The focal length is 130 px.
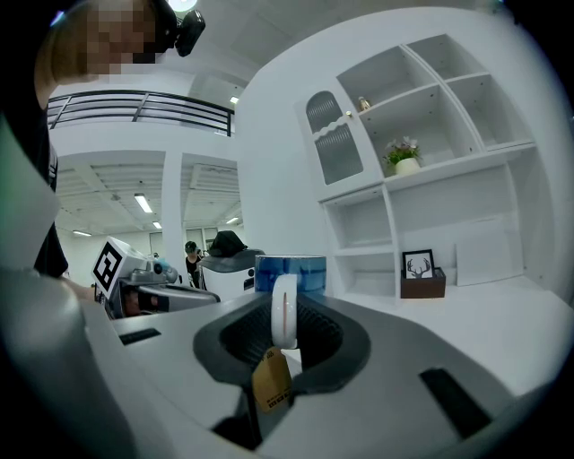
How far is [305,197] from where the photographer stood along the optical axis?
3.339 feet

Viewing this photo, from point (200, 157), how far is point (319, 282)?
2.17 metres

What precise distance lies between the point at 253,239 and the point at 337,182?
4.235ft

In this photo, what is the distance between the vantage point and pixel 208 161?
5.637 feet

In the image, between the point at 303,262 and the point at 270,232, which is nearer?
the point at 303,262

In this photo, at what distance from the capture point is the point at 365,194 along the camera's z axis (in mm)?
522

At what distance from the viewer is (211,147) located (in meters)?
1.63

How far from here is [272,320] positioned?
0.290ft

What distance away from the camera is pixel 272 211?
132.4 cm

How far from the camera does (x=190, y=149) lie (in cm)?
141.6

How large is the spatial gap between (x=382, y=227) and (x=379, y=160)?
1.147 ft

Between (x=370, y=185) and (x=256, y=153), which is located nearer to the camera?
(x=370, y=185)

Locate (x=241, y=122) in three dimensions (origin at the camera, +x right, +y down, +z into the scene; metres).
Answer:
(-0.743, -1.681, 1.781)

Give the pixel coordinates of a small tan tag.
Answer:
(272, 384)

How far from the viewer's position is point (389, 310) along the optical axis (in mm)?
417

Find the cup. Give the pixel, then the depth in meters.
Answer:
(290, 269), 0.118 meters

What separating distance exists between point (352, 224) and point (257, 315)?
79.4 cm

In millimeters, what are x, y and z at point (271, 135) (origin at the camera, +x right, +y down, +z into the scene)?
(-179, -971, 1267)

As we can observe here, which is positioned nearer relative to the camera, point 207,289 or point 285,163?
point 207,289
